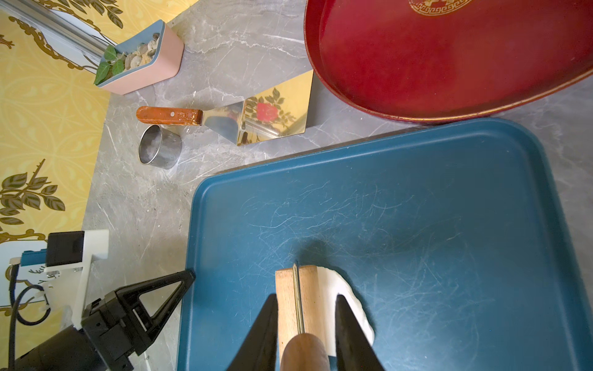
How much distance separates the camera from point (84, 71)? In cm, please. Maybe 57.5 centimetres.
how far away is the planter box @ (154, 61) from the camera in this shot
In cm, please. Around 39.7 centimetres.
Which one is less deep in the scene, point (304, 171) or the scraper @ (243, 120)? The nearer one is point (304, 171).
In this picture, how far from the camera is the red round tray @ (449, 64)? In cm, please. 19.6 centimetres, roughly.
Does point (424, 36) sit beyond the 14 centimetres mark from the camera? Yes.
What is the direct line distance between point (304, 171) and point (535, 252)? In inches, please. It's about 7.8 inches.
